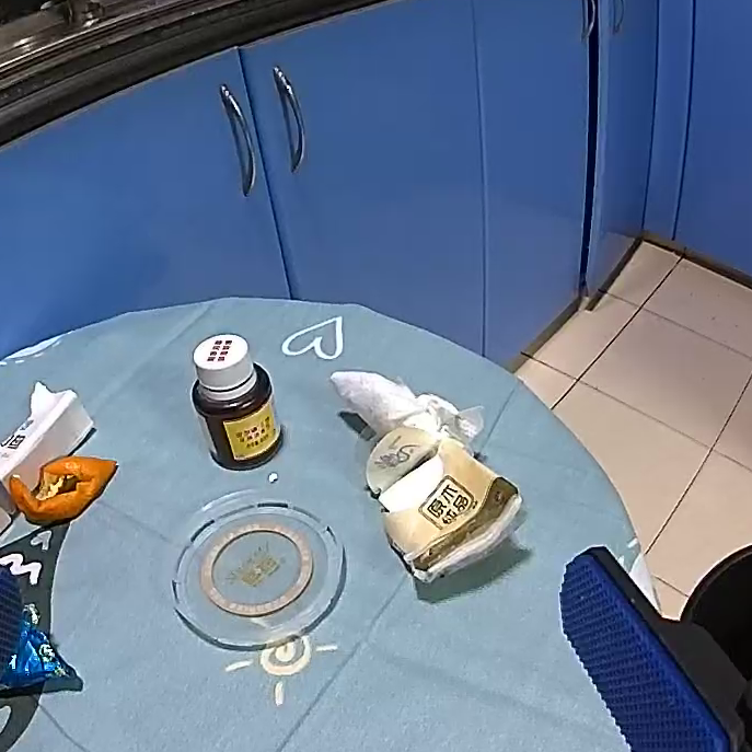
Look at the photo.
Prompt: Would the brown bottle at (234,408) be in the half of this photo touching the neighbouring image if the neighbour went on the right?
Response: No

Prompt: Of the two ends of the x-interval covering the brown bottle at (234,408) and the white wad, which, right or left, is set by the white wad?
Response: Right

